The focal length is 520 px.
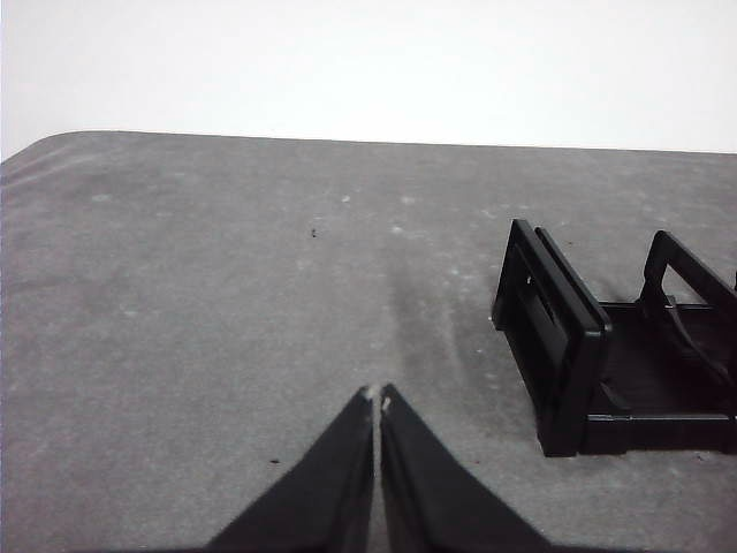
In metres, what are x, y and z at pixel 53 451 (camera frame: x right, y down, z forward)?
(-0.157, 0.084, 0.255)

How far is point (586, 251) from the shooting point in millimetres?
462

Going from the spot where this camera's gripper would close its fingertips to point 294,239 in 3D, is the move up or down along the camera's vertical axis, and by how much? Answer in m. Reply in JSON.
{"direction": "up", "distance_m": 0.063}

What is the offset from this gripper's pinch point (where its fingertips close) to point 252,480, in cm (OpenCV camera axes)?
(-5.9, 6.6, 12.2)

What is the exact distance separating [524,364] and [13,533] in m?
0.266

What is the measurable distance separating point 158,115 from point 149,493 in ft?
1.892

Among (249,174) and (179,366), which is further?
(249,174)

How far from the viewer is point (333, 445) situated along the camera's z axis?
0.093 meters

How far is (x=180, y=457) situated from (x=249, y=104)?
0.538m

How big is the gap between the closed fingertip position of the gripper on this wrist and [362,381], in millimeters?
186

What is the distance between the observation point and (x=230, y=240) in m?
0.450

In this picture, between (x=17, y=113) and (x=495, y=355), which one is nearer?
(x=495, y=355)

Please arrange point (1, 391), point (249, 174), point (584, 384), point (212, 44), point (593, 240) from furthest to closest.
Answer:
1. point (212, 44)
2. point (249, 174)
3. point (593, 240)
4. point (1, 391)
5. point (584, 384)

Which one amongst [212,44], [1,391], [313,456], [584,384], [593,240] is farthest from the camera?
[212,44]

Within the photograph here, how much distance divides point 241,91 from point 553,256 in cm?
52.7

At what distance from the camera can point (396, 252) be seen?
0.445m

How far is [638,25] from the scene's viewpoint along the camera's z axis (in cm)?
65.8

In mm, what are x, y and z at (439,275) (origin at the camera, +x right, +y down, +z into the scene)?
(49, -1, 414)

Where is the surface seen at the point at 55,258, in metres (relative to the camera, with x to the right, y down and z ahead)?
(-0.250, -0.014, 0.410)

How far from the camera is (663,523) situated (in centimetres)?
23.6

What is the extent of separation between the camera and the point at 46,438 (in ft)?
0.858

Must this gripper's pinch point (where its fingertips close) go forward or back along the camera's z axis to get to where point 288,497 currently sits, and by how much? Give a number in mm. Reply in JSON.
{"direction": "back", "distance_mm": 45}

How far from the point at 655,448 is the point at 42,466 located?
11.91 inches

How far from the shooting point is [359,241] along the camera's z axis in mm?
459

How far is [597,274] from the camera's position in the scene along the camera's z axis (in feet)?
1.404

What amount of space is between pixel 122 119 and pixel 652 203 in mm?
653

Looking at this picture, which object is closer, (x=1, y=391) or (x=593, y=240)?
(x=1, y=391)
